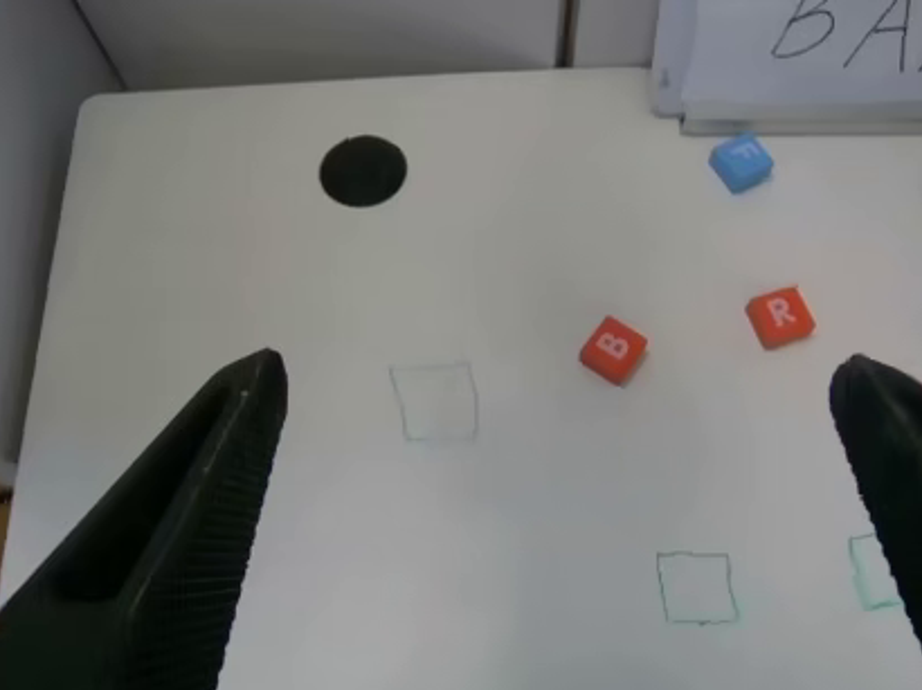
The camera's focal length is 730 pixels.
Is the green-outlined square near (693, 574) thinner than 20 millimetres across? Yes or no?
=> No.
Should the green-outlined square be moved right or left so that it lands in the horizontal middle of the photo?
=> Left.
